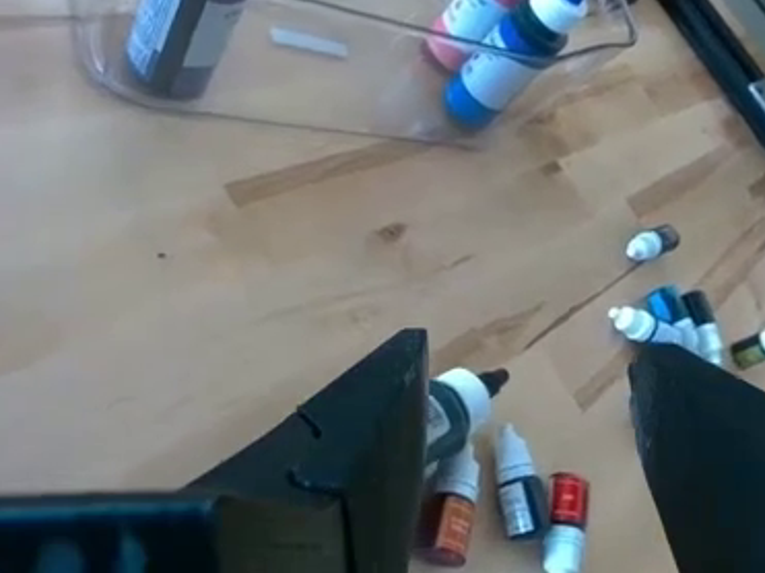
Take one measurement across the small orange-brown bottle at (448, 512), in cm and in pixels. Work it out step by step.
True size ≈ 4.4 cm
Edge pixels: (439, 563), (460, 452)
Size in pixels = √((460 - 439)² + (563 - 452)²) = 113 px
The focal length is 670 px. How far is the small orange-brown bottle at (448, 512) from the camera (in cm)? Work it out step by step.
Distance from the camera = focal length · true size / size in pixels = 670 · 4.4 / 113 = 26.1 cm
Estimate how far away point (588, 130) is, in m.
0.521
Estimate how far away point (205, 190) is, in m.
0.292
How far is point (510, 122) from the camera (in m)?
0.459
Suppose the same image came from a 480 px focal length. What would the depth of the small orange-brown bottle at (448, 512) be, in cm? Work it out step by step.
Distance from the camera = focal length · true size / size in pixels = 480 · 4.4 / 113 = 18.7 cm
